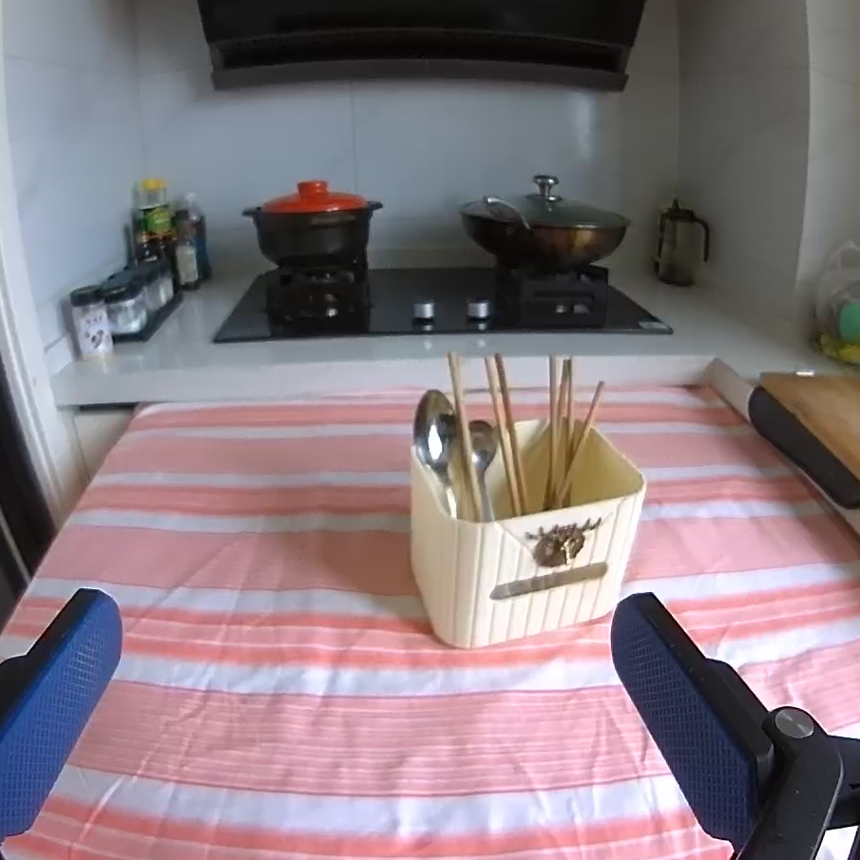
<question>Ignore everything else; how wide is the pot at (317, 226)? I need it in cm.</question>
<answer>Around 19.9 cm, I'd say.</answer>
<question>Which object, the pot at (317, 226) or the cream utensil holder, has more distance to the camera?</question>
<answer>It would be the pot.</answer>
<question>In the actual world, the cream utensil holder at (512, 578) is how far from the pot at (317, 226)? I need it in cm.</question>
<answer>~73.2 cm</answer>
